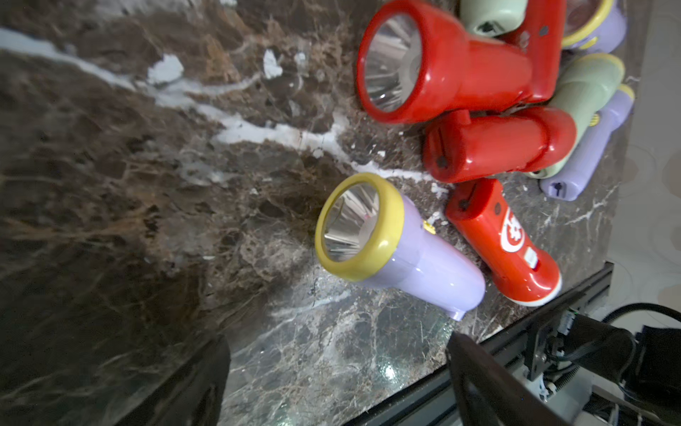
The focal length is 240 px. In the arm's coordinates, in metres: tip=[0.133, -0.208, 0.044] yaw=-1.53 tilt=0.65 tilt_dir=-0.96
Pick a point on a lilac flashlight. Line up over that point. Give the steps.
Lilac flashlight: at (405, 254)
Spot straight below the gripper: (300, 307)
Error right in the image ≈ 0.026 m
Error up in the image ≈ 0.035 m
Image right, in the arm's axes = (cos(yaw), sin(yaw)) = (cos(-1.53), sin(-1.53)) = (0.041, -0.999)
Image up, in the arm's axes = (-sin(yaw), cos(yaw)) = (0.999, 0.041)
Move = error right × image right + error up × image up = 0.026 × (0.041, -0.999) + 0.035 × (0.999, 0.041) = (0.036, -0.025) m
Target = tip + move = (0.133, -0.208) + (0.036, -0.025) = (0.169, -0.233) m
Distance to move = √(0.036² + (-0.025)²) = 0.044 m
Lined up before the move (within 0.02 m)? 0.044 ≥ 0.02, so no
